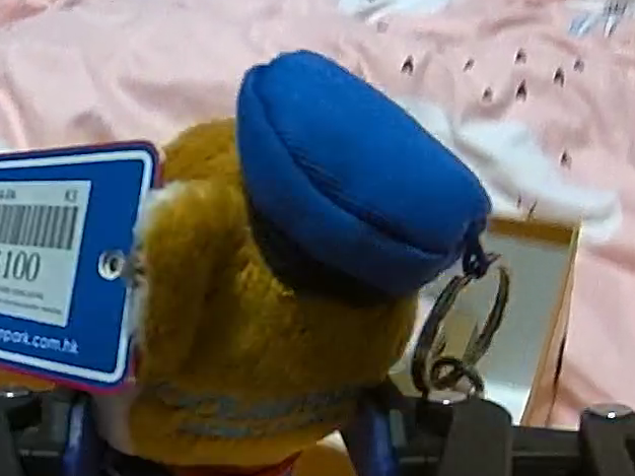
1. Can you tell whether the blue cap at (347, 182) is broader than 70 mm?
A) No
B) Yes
A
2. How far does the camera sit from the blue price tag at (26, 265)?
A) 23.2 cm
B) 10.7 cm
B
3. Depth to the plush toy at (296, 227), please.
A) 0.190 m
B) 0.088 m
B
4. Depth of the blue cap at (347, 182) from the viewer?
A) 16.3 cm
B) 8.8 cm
B
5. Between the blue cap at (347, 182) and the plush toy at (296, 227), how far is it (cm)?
0.8 cm
